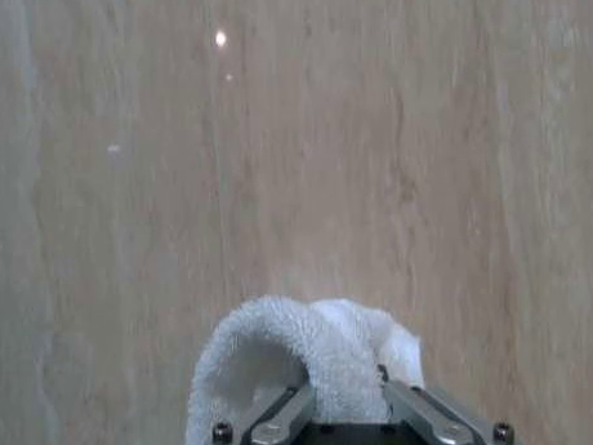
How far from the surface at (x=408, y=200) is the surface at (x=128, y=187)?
They're about 16.2cm apart.
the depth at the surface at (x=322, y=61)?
Roughly 24.7cm.
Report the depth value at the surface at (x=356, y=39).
It's roughly 24.7cm from the lens.
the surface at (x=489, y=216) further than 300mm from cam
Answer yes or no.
no
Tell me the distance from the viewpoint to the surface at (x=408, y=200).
Approximately 24.8cm.
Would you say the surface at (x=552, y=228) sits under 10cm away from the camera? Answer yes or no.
no
